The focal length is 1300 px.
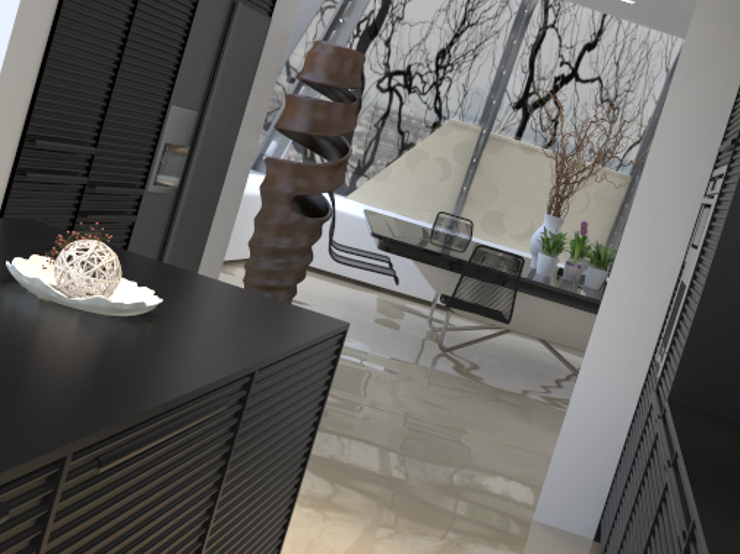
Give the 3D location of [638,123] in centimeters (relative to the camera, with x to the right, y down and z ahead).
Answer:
(254, -145, 1214)

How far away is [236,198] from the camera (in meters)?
7.14

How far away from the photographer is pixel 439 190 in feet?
40.8

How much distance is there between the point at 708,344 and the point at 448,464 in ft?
7.65

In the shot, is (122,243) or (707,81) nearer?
(707,81)

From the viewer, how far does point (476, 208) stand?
12.5 metres

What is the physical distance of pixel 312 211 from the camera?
7970mm

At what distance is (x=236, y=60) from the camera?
21.0ft

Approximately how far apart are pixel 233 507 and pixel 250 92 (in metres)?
4.12

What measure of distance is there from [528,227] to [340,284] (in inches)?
79.3

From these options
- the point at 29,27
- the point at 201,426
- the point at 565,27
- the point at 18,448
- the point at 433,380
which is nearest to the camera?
the point at 18,448

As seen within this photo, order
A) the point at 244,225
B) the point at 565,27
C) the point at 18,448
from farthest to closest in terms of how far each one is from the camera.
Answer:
the point at 565,27 → the point at 244,225 → the point at 18,448

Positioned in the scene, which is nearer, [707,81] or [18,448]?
[18,448]

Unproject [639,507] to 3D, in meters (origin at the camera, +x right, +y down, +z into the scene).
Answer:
(0.82, 0.70, 3.90)

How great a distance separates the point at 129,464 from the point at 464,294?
7.17 meters

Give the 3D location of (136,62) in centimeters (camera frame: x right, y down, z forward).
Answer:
(-95, -88, 534)

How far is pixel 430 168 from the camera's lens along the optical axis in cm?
1236

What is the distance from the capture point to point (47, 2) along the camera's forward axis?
449 cm

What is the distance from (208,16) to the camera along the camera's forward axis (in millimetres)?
5891

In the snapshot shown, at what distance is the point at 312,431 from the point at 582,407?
2.12m

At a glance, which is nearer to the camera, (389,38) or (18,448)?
(18,448)

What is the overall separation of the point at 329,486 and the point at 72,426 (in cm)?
336

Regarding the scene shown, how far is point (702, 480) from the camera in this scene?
9.55ft
